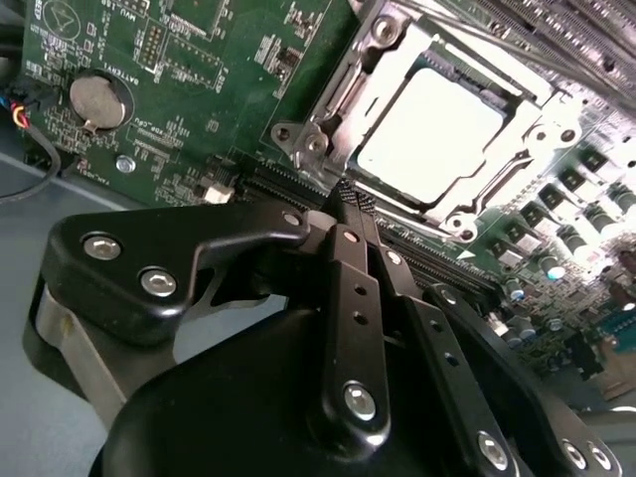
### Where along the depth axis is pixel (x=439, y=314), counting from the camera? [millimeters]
Estimated at 99 millimeters.

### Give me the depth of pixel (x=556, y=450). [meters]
Maybe 0.075 meters.

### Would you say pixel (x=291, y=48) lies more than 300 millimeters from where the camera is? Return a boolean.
False

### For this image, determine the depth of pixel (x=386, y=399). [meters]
The depth is 0.065 meters.

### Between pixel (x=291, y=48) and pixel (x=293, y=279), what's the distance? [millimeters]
They're about 82 millimeters apart.

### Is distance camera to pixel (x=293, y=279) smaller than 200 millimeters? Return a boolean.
True

